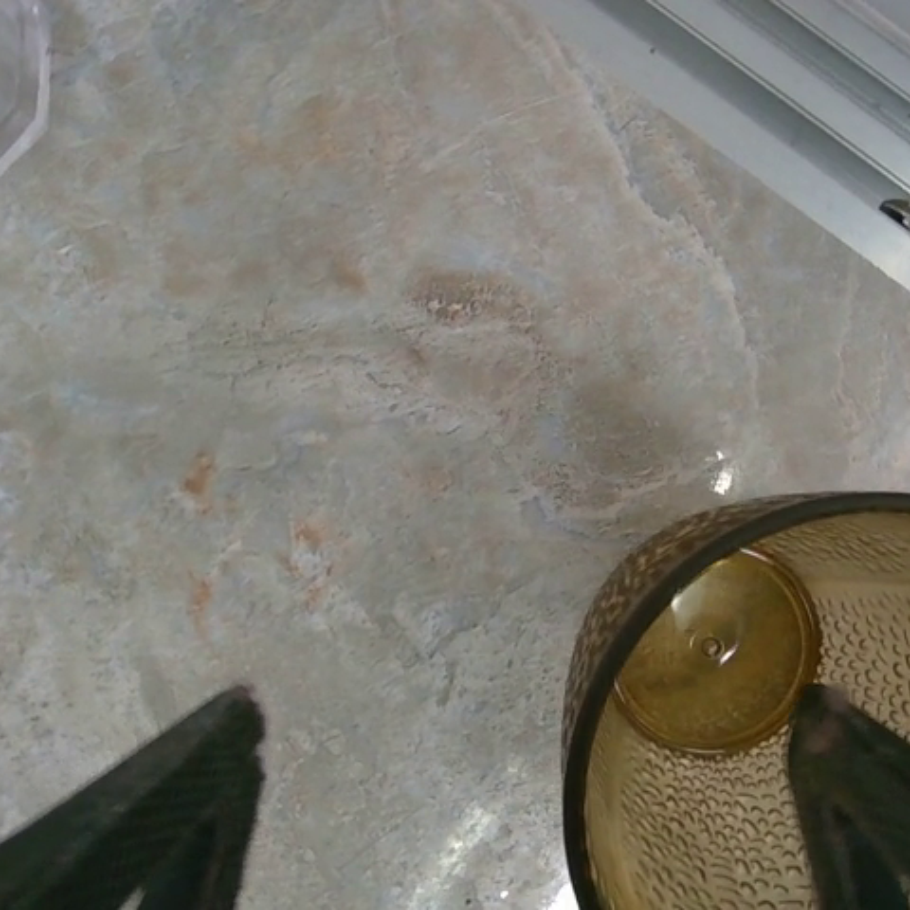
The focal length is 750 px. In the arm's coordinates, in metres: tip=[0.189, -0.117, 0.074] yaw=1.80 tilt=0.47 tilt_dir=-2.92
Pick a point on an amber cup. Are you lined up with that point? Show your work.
Amber cup: pixel (728, 655)
Going straight down, the gripper lands at: (520, 617)
Error right in the image ≈ 0.046 m
Error up in the image ≈ -0.009 m
Image right, in the arm's axes = (cos(yaw), sin(yaw)) = (cos(1.80), sin(1.80)) = (-0.227, 0.974)
Image up, in the arm's axes = (-sin(yaw), cos(yaw)) = (-0.974, -0.227)
Move = error right * image right + error up * image up = 0.046 * (-0.227, 0.974) + (-0.009) * (-0.974, -0.227) = (-0.002, 0.047) m
Target = tip + move = (0.189, -0.117) + (-0.002, 0.047) = (0.187, -0.070) m
Length of the move = sqrt((-0.002)^2 + 0.047^2) = 0.047 m
Lined up (within 0.02 m)? 0.047 >= 0.02, so no
